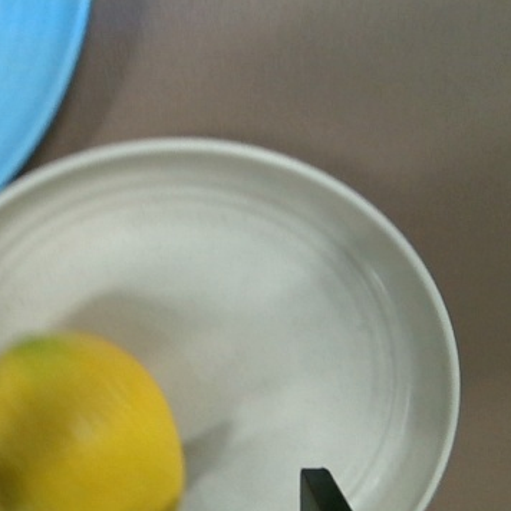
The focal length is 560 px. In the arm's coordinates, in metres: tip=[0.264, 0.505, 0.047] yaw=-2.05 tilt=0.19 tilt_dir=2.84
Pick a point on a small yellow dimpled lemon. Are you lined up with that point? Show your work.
Small yellow dimpled lemon: pixel (68, 445)
Where the gripper would land: (139, 468)
Gap right in the picture ~ -0.021 m
Gap up in the picture ~ 0.010 m
Picture right, in the arm's axes = (cos(yaw), sin(yaw)) = (cos(-2.05), sin(-2.05)) = (-0.461, -0.887)
Picture up, in the arm's axes = (-sin(yaw), cos(yaw)) = (0.887, -0.461)
Move = gap right * picture right + gap up * picture up = -0.021 * (-0.461, -0.887) + 0.010 * (0.887, -0.461) = (0.019, 0.014) m
Goal = tip + move = (0.264, 0.505) + (0.019, 0.014) = (0.283, 0.519) m
Distance to move = sqrt(0.019**2 + 0.014**2) = 0.024 m
Lined up (within 0.02 m)? 0.024 >= 0.02, so no
